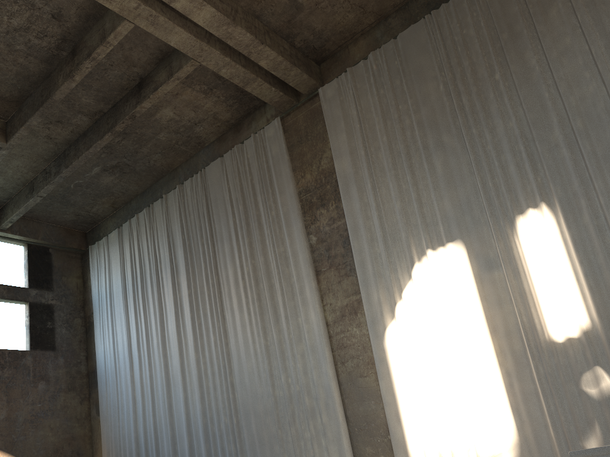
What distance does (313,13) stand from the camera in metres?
11.0

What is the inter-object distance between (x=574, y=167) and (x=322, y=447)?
20.6 ft

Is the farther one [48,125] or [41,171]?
[41,171]

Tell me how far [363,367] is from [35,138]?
8.89 m

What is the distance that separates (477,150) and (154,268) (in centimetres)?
852

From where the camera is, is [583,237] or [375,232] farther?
[375,232]

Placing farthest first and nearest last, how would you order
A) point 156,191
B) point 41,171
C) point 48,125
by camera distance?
point 156,191 > point 41,171 > point 48,125

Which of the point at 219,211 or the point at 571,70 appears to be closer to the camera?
the point at 571,70

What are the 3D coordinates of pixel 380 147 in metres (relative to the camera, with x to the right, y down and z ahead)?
(1.40, -1.49, 10.63)

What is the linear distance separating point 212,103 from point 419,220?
576 cm

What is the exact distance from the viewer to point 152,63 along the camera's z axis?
450 inches

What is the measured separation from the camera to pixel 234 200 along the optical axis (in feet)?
42.1

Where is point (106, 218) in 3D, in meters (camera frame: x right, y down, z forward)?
(-5.82, -0.28, 16.47)

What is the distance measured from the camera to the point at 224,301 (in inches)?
483

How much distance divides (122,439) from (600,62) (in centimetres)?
1282

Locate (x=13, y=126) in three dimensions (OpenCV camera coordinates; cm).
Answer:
(-602, -208, 1183)

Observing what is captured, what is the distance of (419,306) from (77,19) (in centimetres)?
772

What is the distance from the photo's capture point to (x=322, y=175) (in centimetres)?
1155

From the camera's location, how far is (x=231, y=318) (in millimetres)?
12033

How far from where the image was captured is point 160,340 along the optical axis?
13329mm

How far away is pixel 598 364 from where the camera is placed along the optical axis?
24.1 ft

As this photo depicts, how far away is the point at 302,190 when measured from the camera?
11.8 metres

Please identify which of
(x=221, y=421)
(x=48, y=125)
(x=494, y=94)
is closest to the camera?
(x=494, y=94)
